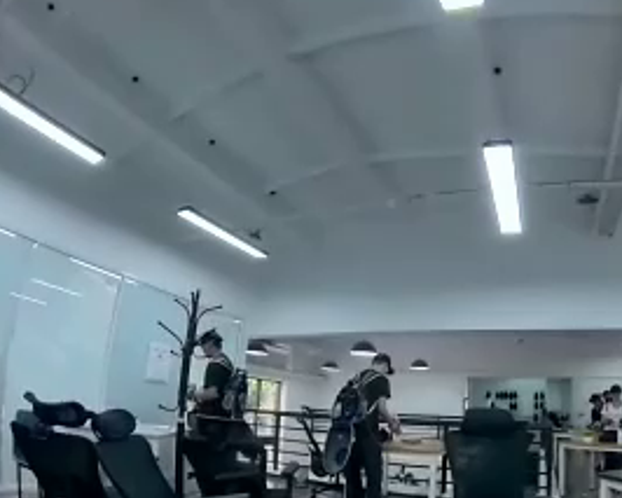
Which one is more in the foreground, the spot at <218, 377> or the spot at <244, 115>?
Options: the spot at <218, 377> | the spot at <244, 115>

the spot at <218, 377>

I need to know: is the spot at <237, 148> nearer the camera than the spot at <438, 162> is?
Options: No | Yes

No

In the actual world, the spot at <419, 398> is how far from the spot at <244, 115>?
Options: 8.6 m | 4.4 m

4.4 m

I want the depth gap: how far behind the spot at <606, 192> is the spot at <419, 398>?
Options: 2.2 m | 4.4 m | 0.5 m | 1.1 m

2.2 m

